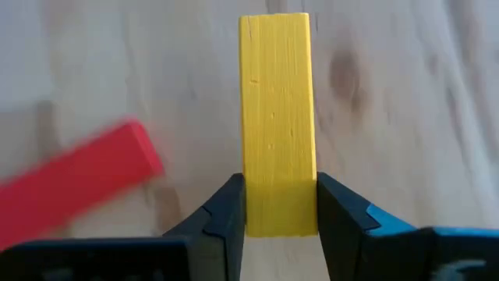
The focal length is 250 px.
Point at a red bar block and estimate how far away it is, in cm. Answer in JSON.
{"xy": [94, 172], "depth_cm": 11.8}
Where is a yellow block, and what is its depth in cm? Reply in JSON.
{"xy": [279, 172], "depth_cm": 10.0}
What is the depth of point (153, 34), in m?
0.140
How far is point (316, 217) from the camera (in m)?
0.094
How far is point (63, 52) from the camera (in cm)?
13.8
